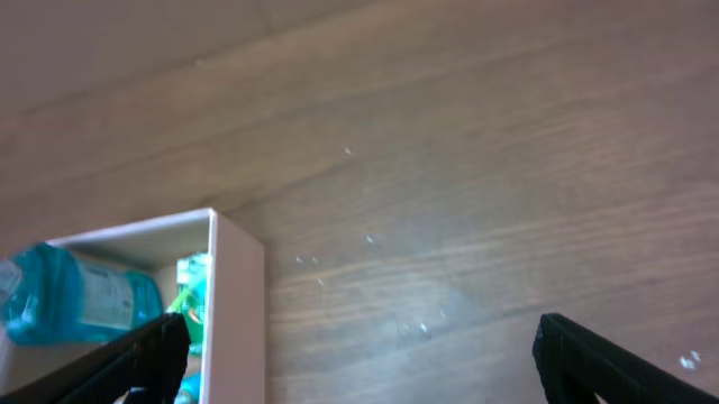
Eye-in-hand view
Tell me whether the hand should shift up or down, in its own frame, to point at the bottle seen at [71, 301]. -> down
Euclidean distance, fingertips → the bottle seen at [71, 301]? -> about 11.5 inches
